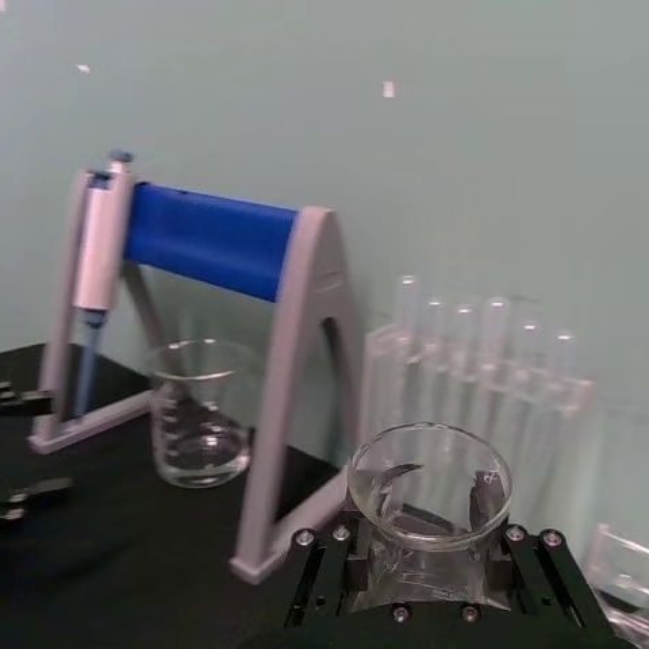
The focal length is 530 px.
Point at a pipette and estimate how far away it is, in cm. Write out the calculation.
Location: (110, 189)
Edges: (79, 417), (115, 152)
Apparent size = sqrt((115 - 79)^2 + (417 - 152)^2) = 267 px
Actual size: about 23.4 cm
Distance = focal length * actual size / apparent size = 530 * 23.4 / 267 = 46.4 cm
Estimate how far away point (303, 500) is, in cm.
49.3
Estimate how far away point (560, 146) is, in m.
0.353
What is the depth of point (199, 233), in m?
0.422
